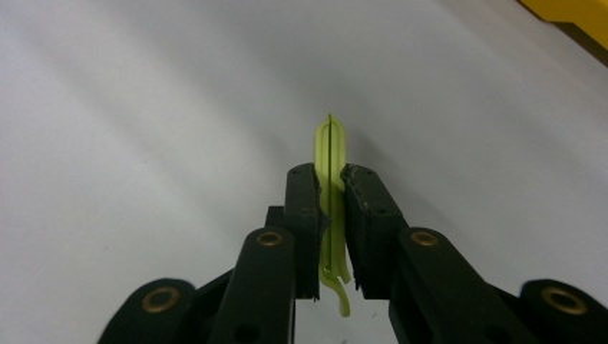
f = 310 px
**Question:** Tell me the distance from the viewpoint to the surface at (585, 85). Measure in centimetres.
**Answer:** Its depth is about 14.7 centimetres.

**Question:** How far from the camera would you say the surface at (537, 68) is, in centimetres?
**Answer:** The depth is 14.8 centimetres.

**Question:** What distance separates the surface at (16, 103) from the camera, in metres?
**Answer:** The camera is 0.147 metres from the surface at (16, 103).

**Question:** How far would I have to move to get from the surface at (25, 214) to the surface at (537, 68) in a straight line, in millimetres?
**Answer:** Close to 250 millimetres.

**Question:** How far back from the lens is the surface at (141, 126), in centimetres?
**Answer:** Somewhere near 14.6 centimetres.

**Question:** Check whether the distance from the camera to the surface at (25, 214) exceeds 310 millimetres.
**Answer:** No.

